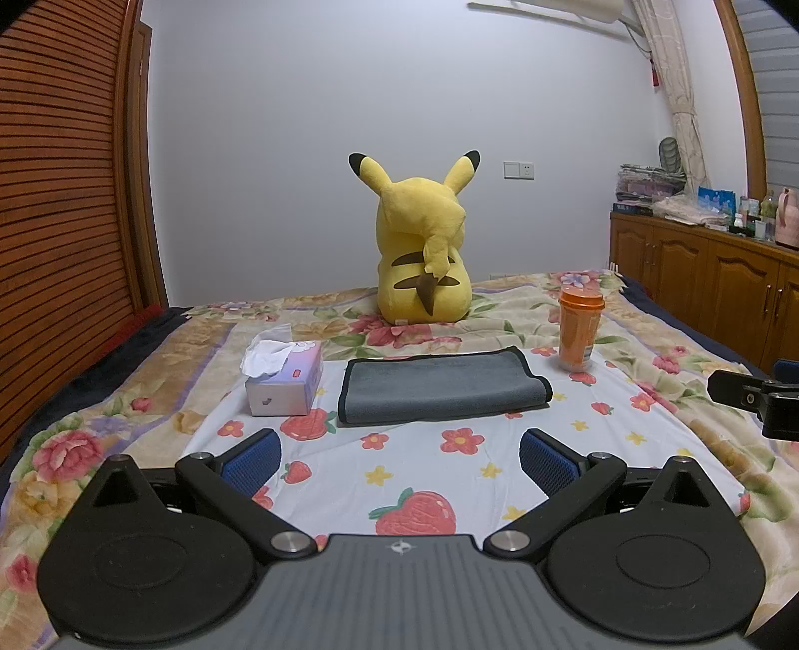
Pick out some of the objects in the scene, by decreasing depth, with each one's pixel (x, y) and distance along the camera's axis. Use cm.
- white wall switch: [527, 169], 173.5 cm
- white wall switch: [512, 170], 173.5 cm
- yellow Pikachu plush toy: [423, 276], 83.2 cm
- orange plastic cup: [581, 310], 55.6 cm
- gray folded towel: [374, 392], 54.1 cm
- purple tissue box: [290, 391], 50.2 cm
- white strawberry print cloth: [466, 476], 38.9 cm

